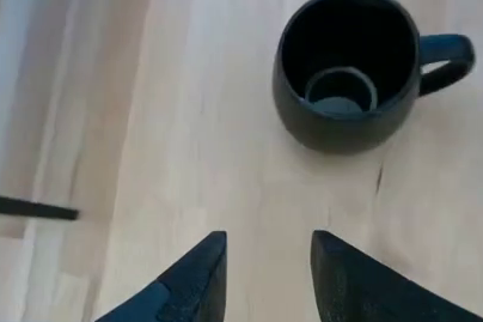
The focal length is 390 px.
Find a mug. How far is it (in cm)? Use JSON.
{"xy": [354, 53], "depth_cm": 30.0}
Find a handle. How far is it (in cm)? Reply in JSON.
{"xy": [441, 47], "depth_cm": 24.5}
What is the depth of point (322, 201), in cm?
33.3
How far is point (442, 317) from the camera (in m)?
0.060
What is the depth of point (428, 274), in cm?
30.8
